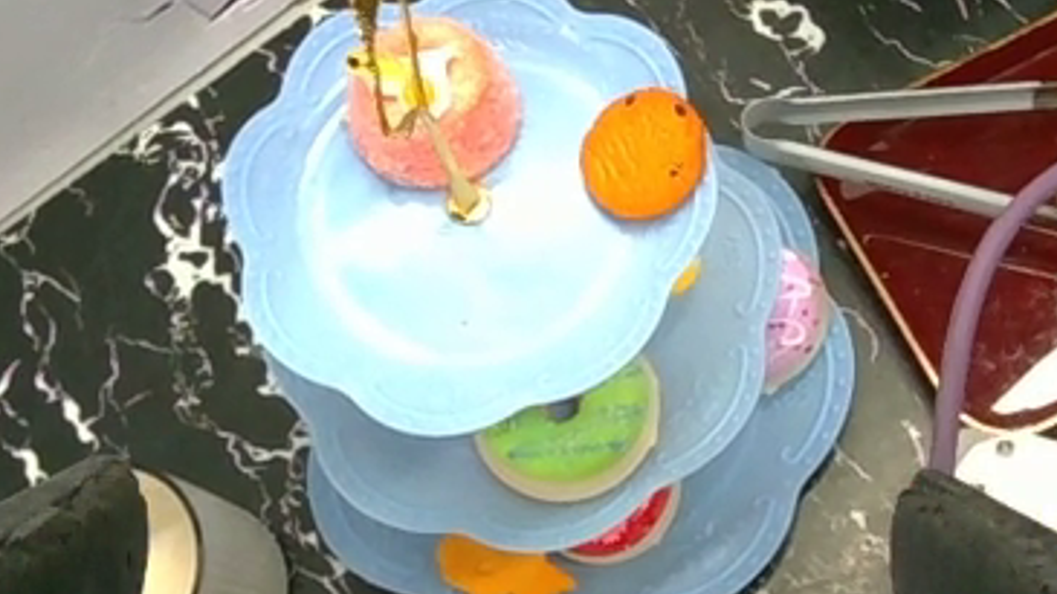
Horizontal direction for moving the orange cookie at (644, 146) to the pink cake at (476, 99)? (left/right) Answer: Left
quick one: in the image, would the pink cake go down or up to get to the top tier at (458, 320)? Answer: Down
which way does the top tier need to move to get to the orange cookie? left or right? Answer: Right
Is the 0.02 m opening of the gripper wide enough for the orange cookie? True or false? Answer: False
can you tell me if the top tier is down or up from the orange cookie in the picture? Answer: Down
